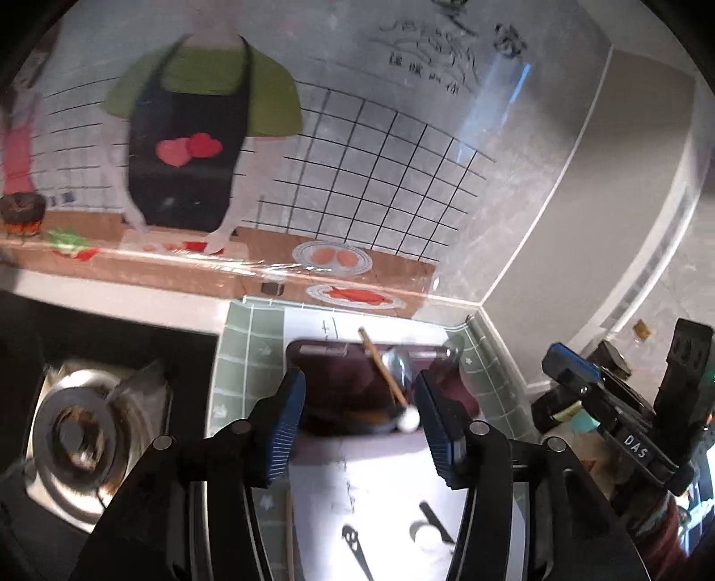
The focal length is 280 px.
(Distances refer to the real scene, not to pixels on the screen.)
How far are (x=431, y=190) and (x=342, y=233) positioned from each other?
135 millimetres

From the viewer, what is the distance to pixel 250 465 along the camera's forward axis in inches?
2.52

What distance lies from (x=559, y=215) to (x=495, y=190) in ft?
0.430

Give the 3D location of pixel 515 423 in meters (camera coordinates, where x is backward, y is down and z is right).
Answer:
(-0.365, 0.197, 0.257)

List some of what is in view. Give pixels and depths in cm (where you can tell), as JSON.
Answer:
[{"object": "wooden chopstick", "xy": [382, 366], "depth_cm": 24.5}, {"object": "dark maroon tray", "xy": [330, 379], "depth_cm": 23.2}, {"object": "black slotted handle", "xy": [355, 547]}, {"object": "bench", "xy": [250, 309], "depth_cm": 38.1}, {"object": "green-bordered mat", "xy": [250, 339], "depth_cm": 34.6}]

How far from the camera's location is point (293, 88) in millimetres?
223

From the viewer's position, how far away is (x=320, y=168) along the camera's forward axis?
29.6 centimetres

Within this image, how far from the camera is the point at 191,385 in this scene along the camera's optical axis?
0.261 m

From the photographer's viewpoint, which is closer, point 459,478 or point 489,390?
point 459,478

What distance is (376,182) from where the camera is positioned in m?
0.321

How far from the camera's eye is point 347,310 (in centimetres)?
44.1

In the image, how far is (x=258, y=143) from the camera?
25.9 cm

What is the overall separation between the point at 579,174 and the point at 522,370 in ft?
1.142

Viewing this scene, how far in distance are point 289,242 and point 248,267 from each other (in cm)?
7.0

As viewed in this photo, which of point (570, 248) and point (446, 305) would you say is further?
point (446, 305)

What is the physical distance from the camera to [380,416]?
0.200 meters

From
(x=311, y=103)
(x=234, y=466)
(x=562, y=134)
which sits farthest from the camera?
(x=562, y=134)

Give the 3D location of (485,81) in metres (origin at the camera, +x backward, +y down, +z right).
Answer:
(-0.234, -0.277, 0.160)
